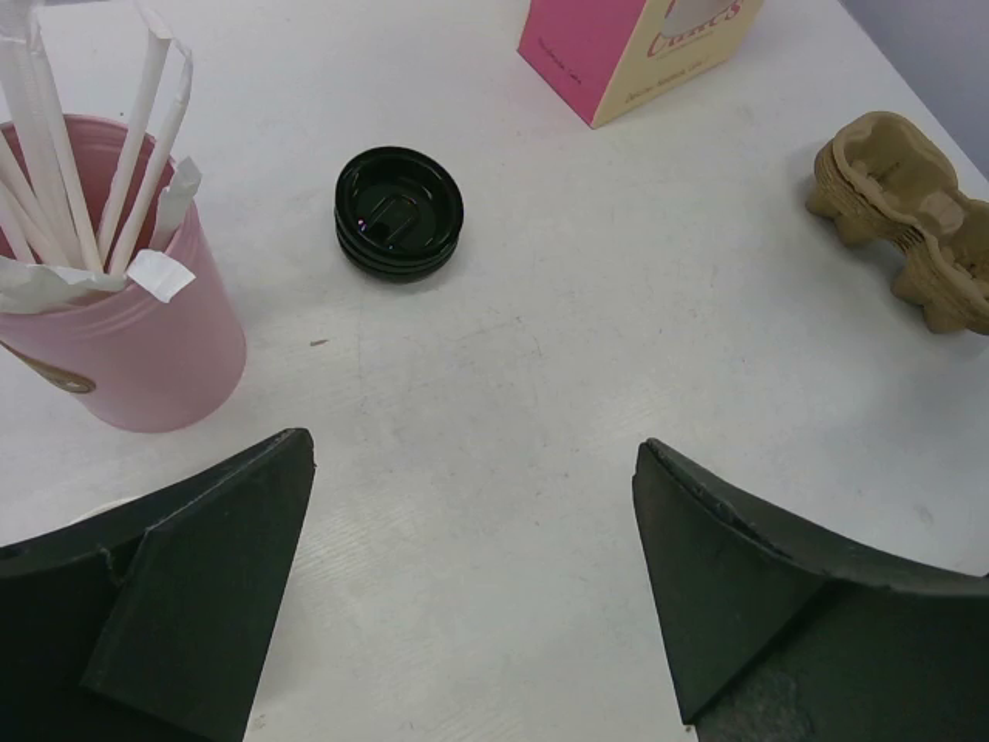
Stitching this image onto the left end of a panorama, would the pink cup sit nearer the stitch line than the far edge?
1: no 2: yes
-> 1
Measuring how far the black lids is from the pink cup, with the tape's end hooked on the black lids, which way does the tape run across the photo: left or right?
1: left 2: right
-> 1
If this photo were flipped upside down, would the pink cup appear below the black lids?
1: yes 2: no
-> 2
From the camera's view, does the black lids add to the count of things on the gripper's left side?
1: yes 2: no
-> 1
